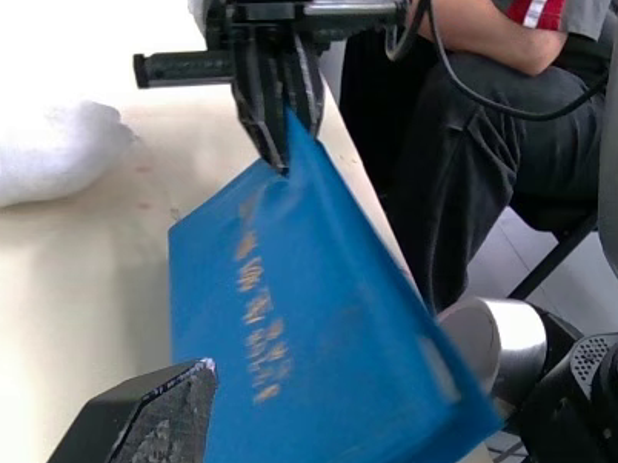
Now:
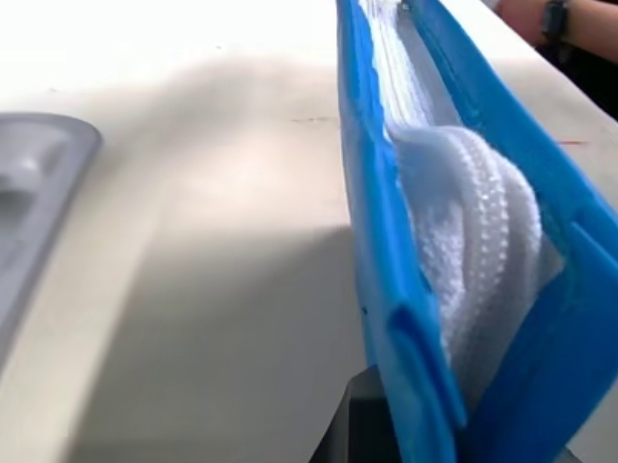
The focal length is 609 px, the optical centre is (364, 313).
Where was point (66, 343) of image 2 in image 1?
out of view
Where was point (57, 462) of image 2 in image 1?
out of view
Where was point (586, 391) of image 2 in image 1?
on the gripper
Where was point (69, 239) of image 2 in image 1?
out of view
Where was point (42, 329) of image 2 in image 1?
out of view
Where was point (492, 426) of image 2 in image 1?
on the gripper
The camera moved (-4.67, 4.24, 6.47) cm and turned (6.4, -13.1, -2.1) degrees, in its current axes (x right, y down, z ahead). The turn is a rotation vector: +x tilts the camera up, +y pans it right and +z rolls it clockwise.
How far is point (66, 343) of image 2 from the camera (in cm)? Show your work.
Match in image 1: out of view, so can't triangulate
Estimated depth ≈ 16.9 cm
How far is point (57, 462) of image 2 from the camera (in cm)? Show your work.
Match in image 1: out of view, so can't triangulate
Estimated depth ≈ 13.4 cm
